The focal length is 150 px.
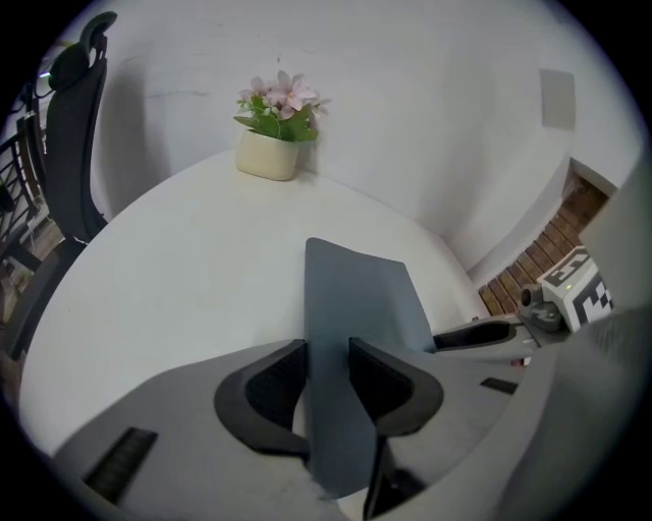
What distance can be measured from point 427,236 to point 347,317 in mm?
481

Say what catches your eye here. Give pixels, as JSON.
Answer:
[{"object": "white wall", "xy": [437, 92]}]

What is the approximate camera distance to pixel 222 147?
33.4 centimetres

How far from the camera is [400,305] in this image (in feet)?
0.481

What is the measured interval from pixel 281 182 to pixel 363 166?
9.98 inches

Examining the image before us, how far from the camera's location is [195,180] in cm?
18.5

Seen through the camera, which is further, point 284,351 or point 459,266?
point 459,266

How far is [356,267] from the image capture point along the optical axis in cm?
15.3

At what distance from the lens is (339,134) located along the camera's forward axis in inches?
13.34

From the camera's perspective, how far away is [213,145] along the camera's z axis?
12.80 inches

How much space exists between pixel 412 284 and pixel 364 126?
1.347ft

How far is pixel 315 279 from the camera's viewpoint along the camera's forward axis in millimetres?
133

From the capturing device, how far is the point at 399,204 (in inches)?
18.90

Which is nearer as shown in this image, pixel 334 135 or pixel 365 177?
pixel 334 135

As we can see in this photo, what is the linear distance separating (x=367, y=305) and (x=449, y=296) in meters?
0.240

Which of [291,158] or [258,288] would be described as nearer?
[258,288]

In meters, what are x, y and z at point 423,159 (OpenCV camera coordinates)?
(0.287, -0.308, 0.370)

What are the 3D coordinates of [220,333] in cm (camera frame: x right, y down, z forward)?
(-7.5, 5.1, 8.9)
